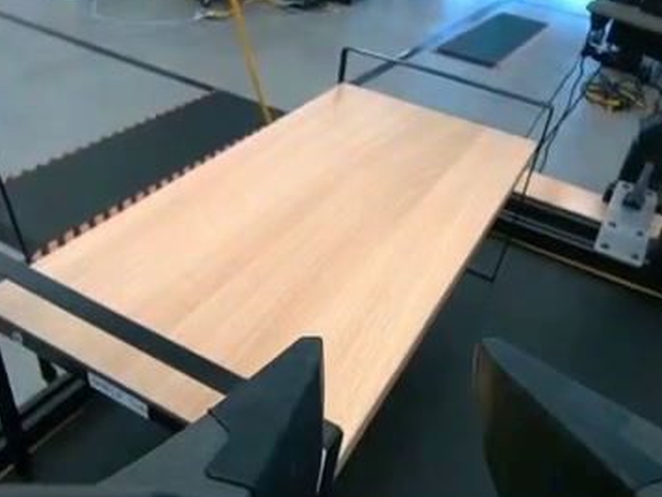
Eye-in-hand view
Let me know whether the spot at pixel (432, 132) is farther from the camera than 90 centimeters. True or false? False
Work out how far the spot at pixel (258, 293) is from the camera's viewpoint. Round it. Approximately 32 centimeters
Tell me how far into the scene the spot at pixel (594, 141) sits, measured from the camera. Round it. Approximately 314 centimeters
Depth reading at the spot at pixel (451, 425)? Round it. Approximately 45 centimeters
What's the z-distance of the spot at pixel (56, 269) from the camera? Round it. Approximately 32 centimeters
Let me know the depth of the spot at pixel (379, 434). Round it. Approximately 44 centimeters
